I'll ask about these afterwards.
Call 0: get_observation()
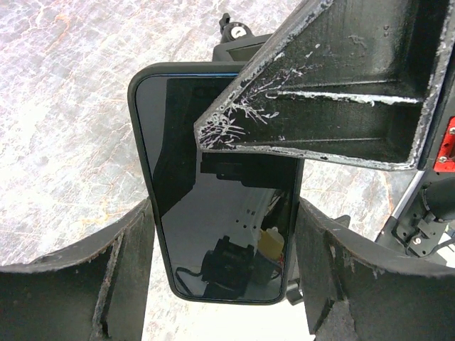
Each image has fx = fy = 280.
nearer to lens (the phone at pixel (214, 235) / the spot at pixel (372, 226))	The phone at pixel (214, 235).
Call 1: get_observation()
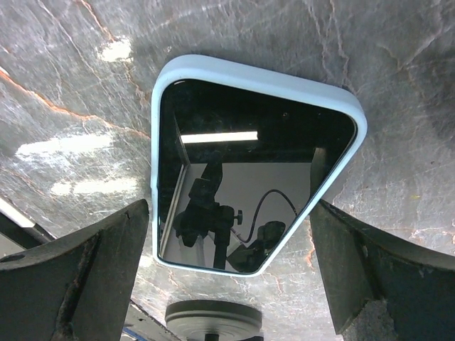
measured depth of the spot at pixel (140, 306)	31.9 cm.
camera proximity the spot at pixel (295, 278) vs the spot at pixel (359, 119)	The spot at pixel (359, 119).
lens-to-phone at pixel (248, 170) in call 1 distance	11.8 cm.
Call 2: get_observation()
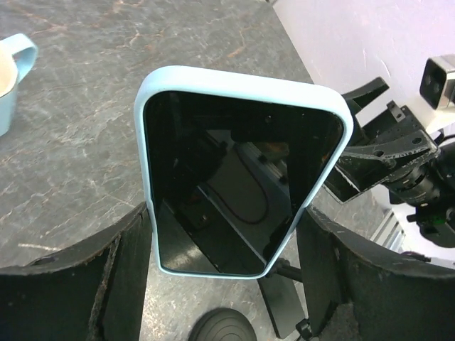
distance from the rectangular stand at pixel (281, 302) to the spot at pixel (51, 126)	43.2 cm.
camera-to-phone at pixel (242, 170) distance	11.6 cm.
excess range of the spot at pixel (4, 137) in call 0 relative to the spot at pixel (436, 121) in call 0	25.7 cm.
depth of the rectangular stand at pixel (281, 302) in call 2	46.4 cm.
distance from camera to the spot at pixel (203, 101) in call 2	8.7 cm.
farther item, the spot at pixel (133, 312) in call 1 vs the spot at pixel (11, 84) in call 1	The spot at pixel (133, 312) in call 1.
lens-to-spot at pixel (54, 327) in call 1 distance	7.3 cm.
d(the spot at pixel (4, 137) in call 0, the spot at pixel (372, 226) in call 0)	51.6 cm.
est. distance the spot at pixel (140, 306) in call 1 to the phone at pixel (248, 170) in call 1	27.8 cm.
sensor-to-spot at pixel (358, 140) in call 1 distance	10.1 cm.
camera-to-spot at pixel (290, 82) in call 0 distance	9.5 cm.
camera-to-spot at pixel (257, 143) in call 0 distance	10.9 cm.
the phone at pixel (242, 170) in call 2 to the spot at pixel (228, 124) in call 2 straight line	2.6 cm.
